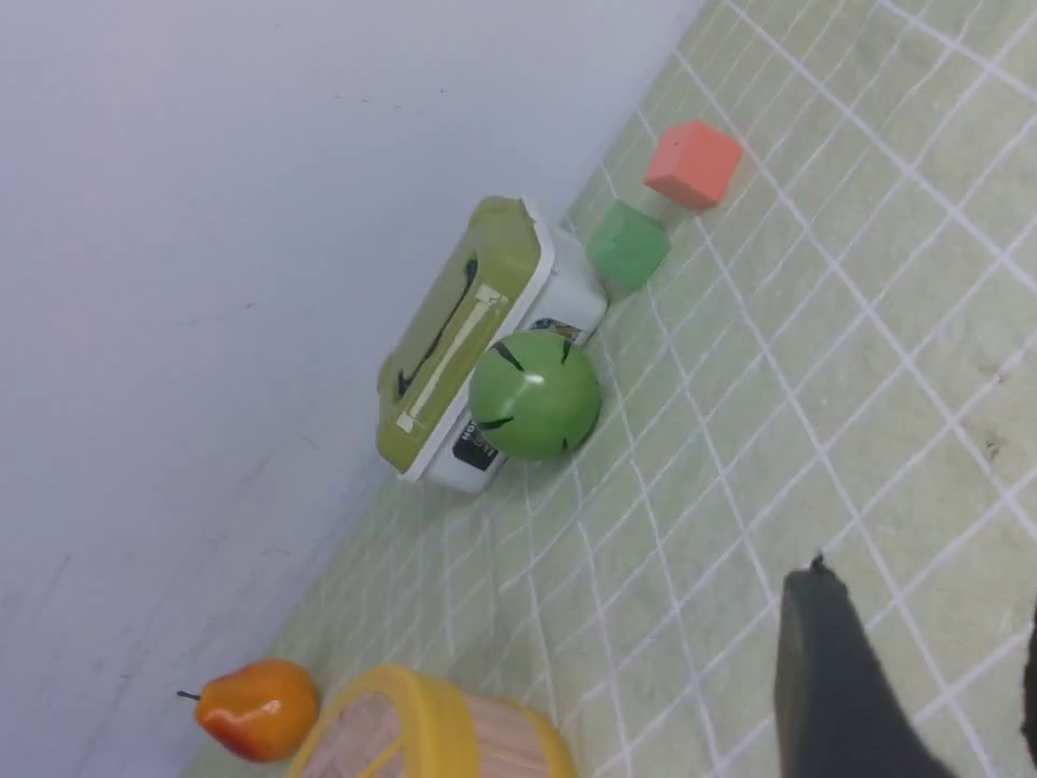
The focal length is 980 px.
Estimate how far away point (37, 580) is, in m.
0.943
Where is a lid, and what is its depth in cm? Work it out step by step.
Pixel: (494, 273)
Endpoints: (384, 456), (531, 210)
Size in the image = √((531 - 384)² + (456 - 210)²) = 287 px
Physical size ≈ 19.5 cm
Distance from the camera = focal length · physical size / size in the image = 980 · 19.5 / 287 = 66.6 cm
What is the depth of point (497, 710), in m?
0.460
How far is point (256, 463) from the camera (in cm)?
91.4
